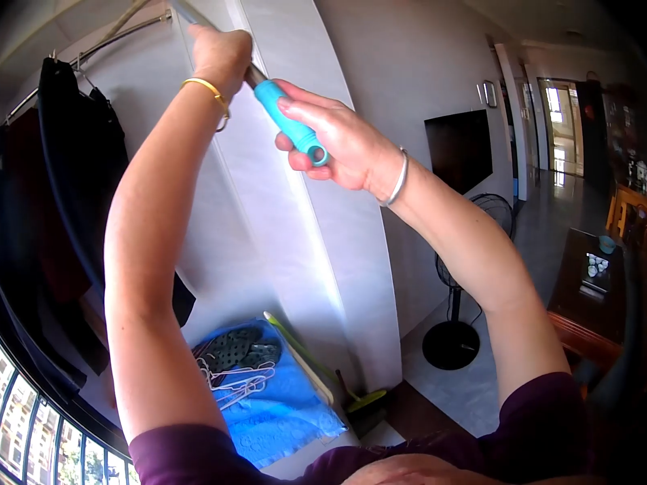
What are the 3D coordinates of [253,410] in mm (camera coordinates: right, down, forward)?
(-195, 486, 583)

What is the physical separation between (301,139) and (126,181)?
164 mm

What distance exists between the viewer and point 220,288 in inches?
35.96

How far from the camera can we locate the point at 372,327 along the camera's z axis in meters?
1.024

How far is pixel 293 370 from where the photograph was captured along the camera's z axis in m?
0.694

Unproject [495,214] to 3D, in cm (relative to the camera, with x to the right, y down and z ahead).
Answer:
(77.6, -12.9, 92.8)

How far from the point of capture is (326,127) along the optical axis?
0.200 m

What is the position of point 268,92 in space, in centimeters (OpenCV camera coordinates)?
(-5.3, -15.3, 21.7)

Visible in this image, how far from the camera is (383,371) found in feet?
3.784

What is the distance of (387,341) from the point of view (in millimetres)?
1100

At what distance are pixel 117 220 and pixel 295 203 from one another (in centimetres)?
66.4

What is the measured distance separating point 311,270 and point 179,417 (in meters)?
0.770

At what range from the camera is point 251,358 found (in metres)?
0.754

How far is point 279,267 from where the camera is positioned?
0.856 meters

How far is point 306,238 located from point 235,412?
2.025 ft

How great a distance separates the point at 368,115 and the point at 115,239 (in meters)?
1.110

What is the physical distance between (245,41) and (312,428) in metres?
0.786

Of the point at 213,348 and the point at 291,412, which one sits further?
the point at 213,348

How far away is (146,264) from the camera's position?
15.3 cm
